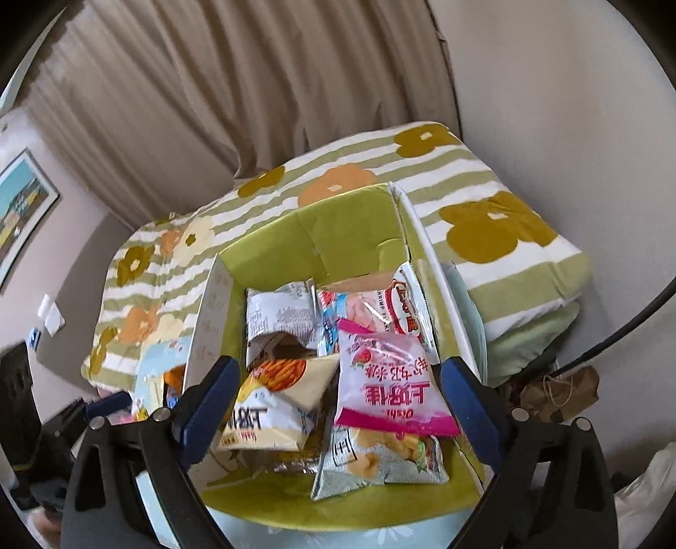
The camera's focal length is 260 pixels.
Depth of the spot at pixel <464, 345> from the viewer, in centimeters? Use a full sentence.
The distance between the lens and the spot at pixel <464, 345> is 14.9 cm.

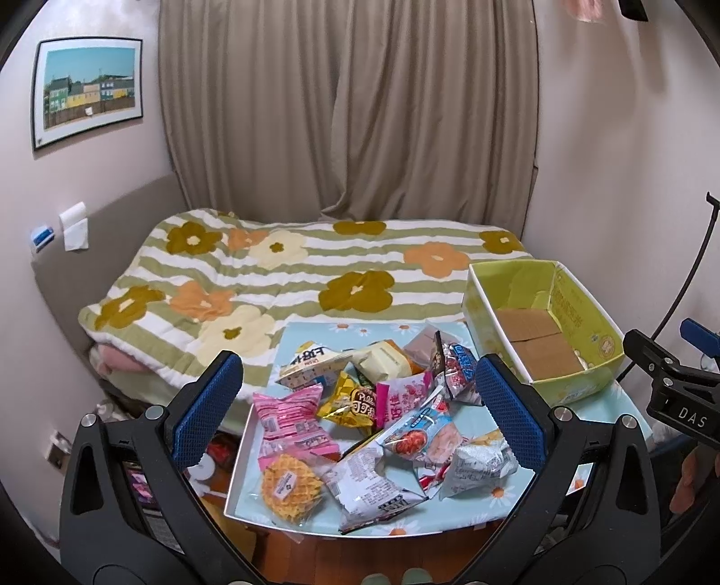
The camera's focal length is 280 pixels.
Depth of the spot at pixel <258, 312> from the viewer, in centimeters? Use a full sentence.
The distance between the lens and the spot at pixel <258, 312> is 88.2 cm.

